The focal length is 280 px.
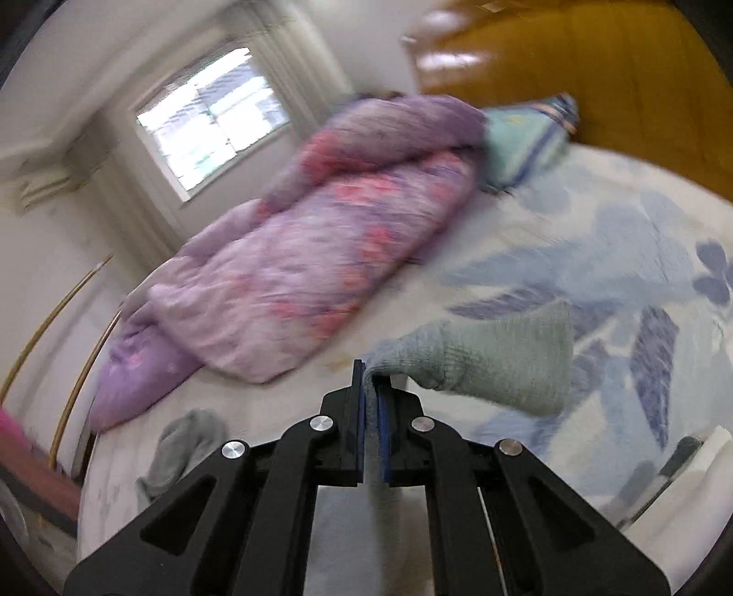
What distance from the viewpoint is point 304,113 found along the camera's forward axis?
243.4cm

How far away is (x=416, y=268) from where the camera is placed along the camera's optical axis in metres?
0.522

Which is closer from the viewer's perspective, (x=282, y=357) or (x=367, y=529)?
(x=367, y=529)

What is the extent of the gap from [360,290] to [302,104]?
2.887 m

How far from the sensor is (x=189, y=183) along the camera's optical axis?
8.703 feet

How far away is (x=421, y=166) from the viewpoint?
0.520 meters

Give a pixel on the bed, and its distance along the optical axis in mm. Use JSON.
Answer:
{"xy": [527, 257], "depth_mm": 395}

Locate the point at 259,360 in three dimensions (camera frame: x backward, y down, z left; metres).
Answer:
(-0.484, 0.106, 0.182)

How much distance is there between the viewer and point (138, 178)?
222.5 centimetres

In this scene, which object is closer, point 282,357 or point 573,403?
point 573,403

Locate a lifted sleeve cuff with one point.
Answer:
(495, 362)

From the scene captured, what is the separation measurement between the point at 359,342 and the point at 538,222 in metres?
0.402

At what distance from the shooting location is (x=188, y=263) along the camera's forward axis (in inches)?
37.73

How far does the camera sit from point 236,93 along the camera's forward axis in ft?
7.474

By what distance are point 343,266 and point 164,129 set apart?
348.7 cm

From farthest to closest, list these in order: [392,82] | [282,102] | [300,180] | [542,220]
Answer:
[282,102] → [392,82] → [300,180] → [542,220]

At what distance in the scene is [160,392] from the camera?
2.065 ft

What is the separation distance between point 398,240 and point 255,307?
299 millimetres

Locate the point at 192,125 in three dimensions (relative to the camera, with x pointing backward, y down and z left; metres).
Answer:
(-2.318, -2.071, 1.926)
